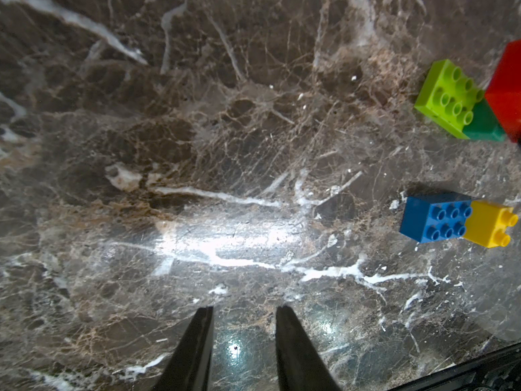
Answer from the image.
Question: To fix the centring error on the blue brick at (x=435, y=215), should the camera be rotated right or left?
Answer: right

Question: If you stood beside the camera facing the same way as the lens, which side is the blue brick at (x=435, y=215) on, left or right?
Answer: right

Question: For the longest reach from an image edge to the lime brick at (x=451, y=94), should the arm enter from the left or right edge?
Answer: left

